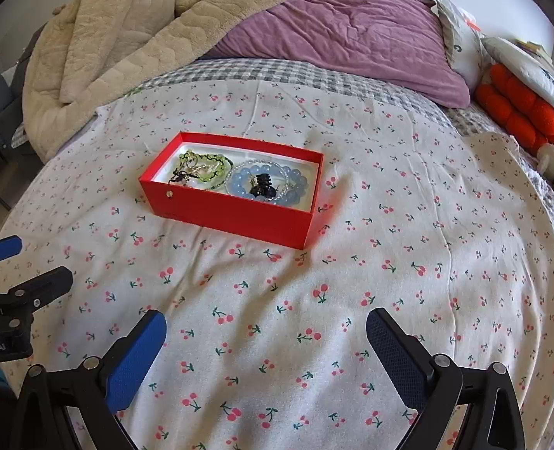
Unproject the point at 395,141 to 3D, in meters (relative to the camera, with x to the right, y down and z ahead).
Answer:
(0.203, -0.145, 0.358)

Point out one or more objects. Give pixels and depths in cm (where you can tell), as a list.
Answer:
- red open box (235, 213): 22.1 cm
- blue bead bracelet (293, 195)
- orange cushion (521, 106)
- purple quilt (344, 35)
- beige fleece blanket (118, 47)
- small bead (168, 193): 21.0 cm

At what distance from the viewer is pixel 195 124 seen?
1.195 ft

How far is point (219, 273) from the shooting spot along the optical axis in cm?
21.7

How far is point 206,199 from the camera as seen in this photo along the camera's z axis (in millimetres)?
214

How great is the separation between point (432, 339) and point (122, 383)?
241 mm

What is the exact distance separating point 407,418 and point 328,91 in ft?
1.60

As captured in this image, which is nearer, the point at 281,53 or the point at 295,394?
the point at 295,394

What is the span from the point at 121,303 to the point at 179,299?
0.213 ft

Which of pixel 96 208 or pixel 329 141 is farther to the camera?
pixel 329 141

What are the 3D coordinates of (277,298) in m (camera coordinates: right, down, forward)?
(0.001, 0.064, 0.203)

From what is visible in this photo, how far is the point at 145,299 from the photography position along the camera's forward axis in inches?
7.75

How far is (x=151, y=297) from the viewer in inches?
7.85

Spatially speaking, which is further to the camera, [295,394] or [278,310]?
[278,310]

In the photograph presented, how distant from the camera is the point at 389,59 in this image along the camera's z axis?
1.581 ft

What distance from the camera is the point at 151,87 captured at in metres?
0.42

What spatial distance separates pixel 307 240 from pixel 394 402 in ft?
0.59

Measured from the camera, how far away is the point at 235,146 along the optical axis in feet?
0.88
